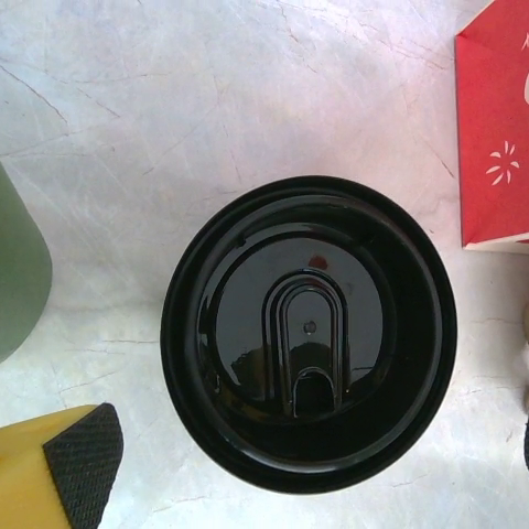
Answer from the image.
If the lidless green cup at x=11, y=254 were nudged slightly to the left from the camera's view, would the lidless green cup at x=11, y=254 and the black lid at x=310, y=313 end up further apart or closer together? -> further apart
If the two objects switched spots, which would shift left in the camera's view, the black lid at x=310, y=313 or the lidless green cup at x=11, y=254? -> the black lid
